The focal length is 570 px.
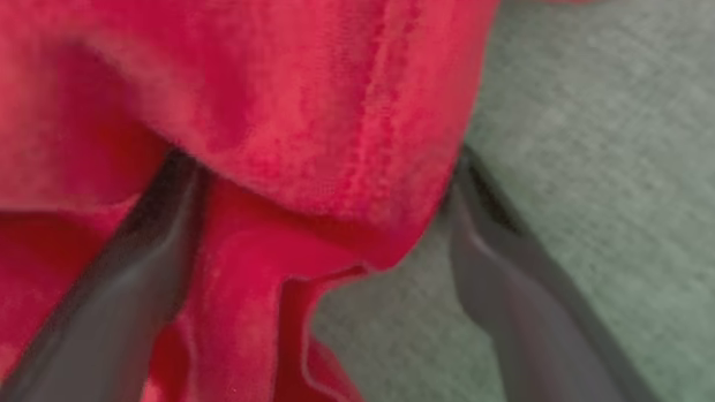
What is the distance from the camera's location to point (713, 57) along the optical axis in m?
0.078

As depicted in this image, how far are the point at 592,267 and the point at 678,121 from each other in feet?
0.081

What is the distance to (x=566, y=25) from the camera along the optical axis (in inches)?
3.25

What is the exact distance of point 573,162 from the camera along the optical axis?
8.7cm

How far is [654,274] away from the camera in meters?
0.087

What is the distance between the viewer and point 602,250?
8.9 centimetres

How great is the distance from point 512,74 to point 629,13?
0.059 feet

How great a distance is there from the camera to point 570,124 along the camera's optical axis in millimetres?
86

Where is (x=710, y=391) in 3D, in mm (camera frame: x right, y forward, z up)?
(51, 88, -27)

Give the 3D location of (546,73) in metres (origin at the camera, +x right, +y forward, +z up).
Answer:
(0.028, 0.085, 0.019)

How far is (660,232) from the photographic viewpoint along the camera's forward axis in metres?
0.085

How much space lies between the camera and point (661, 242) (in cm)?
8.5

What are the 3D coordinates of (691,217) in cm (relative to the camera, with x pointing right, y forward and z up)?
(4.7, 8.3, -0.2)

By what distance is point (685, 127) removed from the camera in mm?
81
